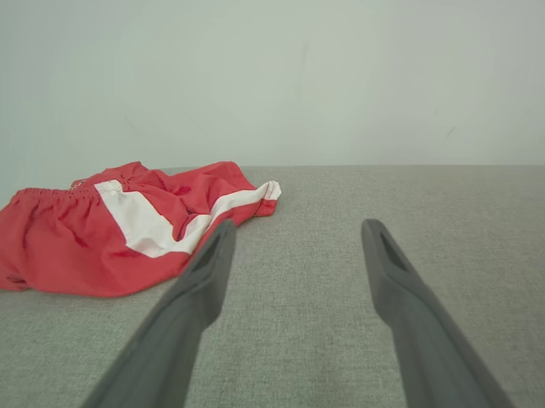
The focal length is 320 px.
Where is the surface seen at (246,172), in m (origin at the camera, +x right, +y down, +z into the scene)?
(-0.033, -0.041, 0.418)

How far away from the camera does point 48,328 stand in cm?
22.8

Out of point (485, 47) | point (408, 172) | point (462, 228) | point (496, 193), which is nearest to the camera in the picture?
point (462, 228)

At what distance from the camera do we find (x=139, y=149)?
0.607 m

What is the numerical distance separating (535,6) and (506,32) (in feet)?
0.172

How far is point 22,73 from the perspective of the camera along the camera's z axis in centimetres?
55.4

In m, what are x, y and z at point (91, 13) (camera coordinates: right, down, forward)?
(-0.283, -0.300, 0.499)

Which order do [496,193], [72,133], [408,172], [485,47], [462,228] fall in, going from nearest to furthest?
1. [462,228]
2. [496,193]
3. [408,172]
4. [485,47]
5. [72,133]

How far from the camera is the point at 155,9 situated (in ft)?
1.608

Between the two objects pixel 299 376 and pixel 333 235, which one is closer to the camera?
pixel 299 376

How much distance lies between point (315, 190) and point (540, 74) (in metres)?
0.464

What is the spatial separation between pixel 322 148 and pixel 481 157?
29.9cm

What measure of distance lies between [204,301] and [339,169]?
344 millimetres

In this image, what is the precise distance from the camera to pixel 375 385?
17.2 centimetres

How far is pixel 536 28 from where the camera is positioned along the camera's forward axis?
0.451 metres

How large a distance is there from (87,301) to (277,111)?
1.357ft

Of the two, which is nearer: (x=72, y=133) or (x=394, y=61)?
(x=394, y=61)

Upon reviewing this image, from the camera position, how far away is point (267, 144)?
582 mm

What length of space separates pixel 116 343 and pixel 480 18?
2.020ft

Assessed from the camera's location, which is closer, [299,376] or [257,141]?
[299,376]

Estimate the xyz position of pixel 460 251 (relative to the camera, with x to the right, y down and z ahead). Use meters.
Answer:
(0.153, 0.039, 0.247)

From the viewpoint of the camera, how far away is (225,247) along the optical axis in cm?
9.6

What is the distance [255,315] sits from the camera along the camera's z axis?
21.6 cm
